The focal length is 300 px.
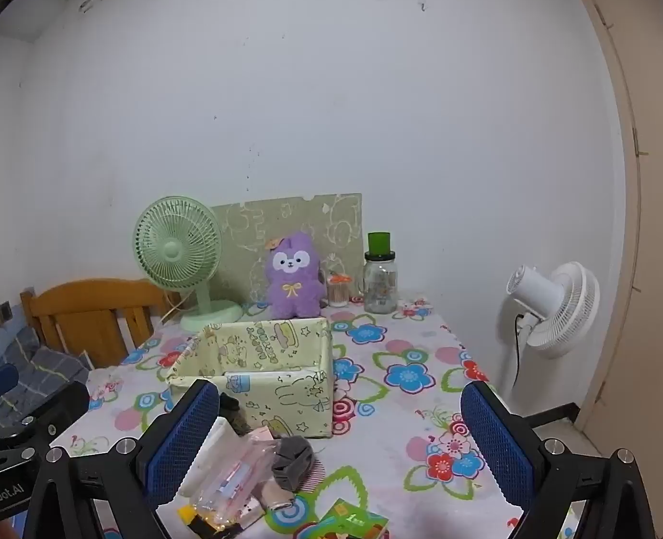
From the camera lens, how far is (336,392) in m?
0.406

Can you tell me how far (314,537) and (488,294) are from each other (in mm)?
842

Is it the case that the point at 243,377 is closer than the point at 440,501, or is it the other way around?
the point at 440,501

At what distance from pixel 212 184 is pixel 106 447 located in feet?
2.234

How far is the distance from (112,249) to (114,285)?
12.0cm

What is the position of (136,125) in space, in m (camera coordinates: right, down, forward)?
(-0.601, -0.465, 0.690)

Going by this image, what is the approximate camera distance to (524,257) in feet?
2.609

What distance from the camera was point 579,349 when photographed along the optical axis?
2.860 feet

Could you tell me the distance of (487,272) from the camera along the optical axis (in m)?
0.808

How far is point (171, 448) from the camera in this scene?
6.4cm

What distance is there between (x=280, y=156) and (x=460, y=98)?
21.16 inches

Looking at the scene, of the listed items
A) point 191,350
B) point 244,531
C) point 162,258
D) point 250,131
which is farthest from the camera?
point 250,131

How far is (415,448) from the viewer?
28.3 cm

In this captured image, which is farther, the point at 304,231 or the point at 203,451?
the point at 304,231

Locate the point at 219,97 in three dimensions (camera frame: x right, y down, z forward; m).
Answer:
(-0.313, -0.493, 0.687)

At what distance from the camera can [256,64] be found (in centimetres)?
66.4

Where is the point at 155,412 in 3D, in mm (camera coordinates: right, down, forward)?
(-277, 213, 359)

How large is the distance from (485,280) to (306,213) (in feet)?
1.857

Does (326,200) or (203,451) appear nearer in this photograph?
(203,451)

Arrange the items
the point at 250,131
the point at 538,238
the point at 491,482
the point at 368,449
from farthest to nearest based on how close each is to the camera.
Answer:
the point at 538,238 → the point at 250,131 → the point at 368,449 → the point at 491,482

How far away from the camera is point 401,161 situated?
74.0 cm

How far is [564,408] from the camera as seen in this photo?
95.6 centimetres

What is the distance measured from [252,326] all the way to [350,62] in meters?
0.723
